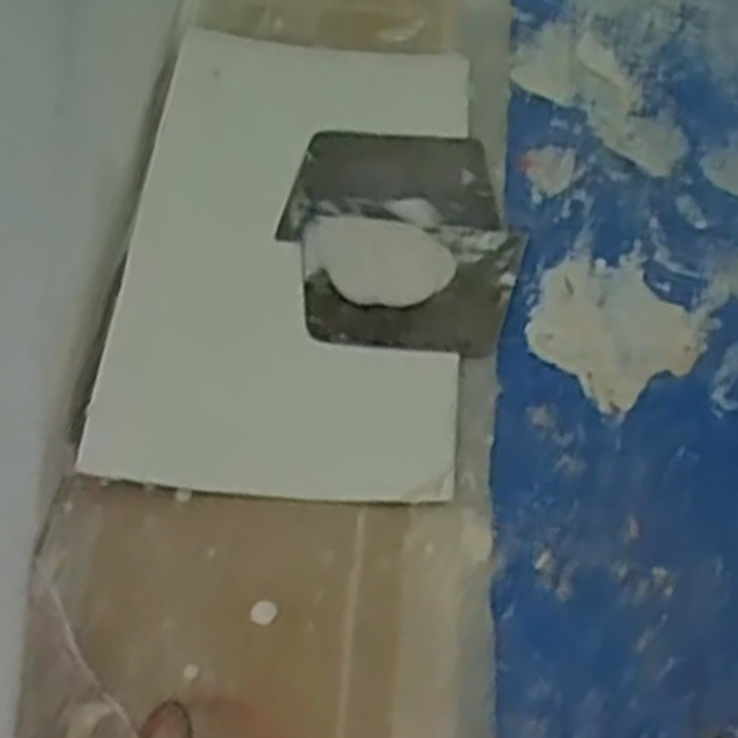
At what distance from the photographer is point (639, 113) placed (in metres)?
0.80

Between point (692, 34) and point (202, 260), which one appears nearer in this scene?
point (202, 260)

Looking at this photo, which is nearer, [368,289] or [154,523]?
[154,523]

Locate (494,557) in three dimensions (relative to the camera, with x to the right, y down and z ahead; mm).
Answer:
(68, 102, 607)

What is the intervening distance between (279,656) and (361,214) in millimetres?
299

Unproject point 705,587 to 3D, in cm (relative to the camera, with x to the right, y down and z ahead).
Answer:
(18.1, 11.8, 59.7)

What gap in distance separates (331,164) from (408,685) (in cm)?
36.2

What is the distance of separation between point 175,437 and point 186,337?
0.199 ft

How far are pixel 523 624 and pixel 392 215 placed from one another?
0.937 feet

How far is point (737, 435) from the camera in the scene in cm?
65.2

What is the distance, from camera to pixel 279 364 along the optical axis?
0.67m

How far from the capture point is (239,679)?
57.6 centimetres

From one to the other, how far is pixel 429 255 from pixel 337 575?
8.71 inches

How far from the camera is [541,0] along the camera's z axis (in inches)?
33.76

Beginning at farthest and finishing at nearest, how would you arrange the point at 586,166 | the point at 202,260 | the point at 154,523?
the point at 586,166 → the point at 202,260 → the point at 154,523

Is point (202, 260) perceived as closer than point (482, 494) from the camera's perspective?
No

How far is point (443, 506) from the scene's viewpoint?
2.035 feet

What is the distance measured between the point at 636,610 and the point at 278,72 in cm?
44.2

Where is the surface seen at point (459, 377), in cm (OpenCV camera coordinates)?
(5.4, 0.5, 67.0)

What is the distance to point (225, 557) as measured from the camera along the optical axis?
24.12 inches

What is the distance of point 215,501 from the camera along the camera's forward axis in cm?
62.8

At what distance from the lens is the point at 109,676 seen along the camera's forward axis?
57.5cm

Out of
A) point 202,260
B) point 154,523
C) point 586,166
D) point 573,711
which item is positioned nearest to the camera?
point 573,711
